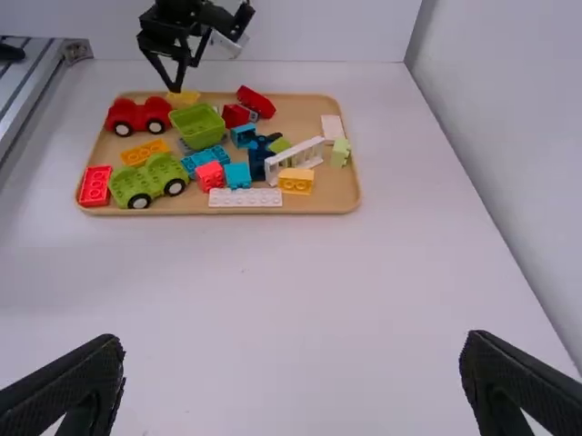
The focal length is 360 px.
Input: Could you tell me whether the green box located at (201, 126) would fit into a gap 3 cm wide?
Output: No.
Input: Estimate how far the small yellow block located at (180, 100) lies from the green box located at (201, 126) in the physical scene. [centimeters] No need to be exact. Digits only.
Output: 9
